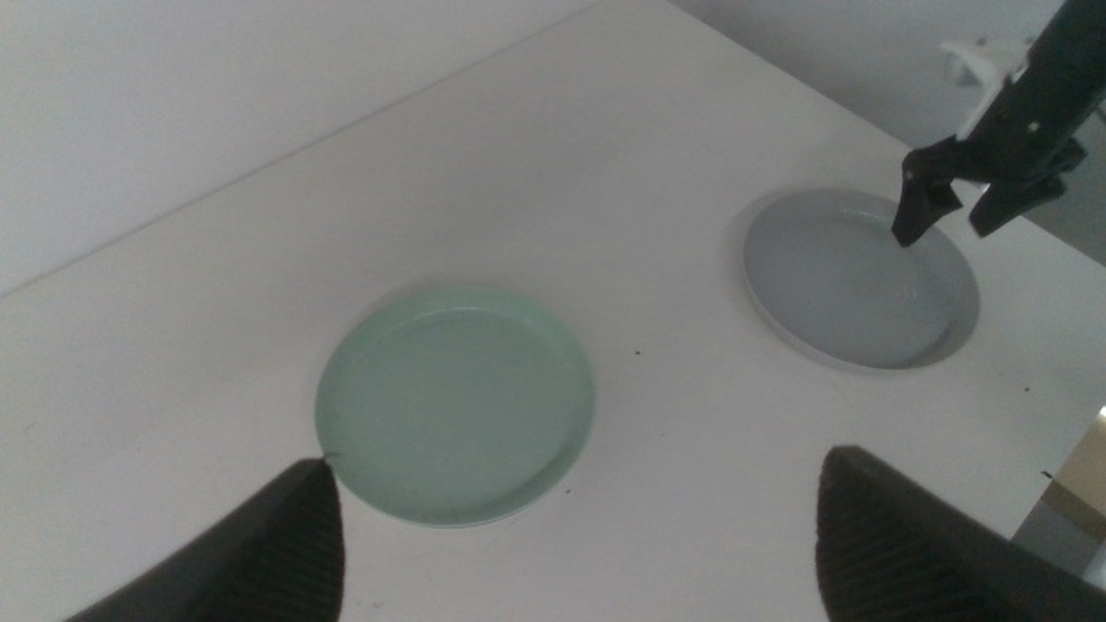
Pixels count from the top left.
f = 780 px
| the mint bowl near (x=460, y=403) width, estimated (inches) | 7.4 |
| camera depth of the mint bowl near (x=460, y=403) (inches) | 21.5 |
